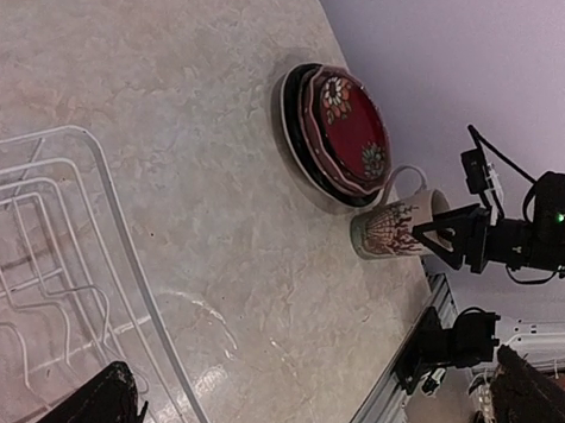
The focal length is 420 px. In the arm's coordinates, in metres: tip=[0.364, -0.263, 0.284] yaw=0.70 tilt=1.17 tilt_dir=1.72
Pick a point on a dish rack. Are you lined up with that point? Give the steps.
Dish rack: pixel (41, 298)
Spot straight below the gripper: (33, 351)
Gap right in the picture ≈ 0.001 m
Gap up in the picture ≈ 0.042 m
Picture right, in the arm's axes = (cos(yaw), sin(yaw)) = (cos(0.70), sin(0.70)) = (0.765, 0.644)
Picture up, in the arm's axes = (-sin(yaw), cos(yaw)) = (-0.644, 0.765)
Move = gap right × picture right + gap up × picture up = 0.001 × (0.765, 0.644) + 0.042 × (-0.644, 0.765) = (-0.026, 0.033) m
New position = tip + move = (0.364, -0.263) + (-0.026, 0.033) = (0.338, -0.230) m
Distance to move = √((-0.026)² + 0.033²) = 0.042 m
Lined up (within 0.02 m)? 0.042 ≥ 0.02, so no
